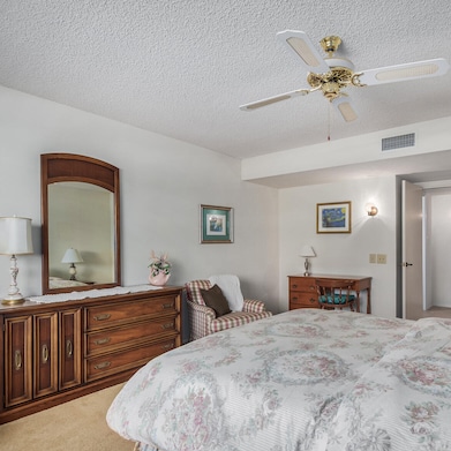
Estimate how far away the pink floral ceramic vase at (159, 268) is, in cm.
353.1
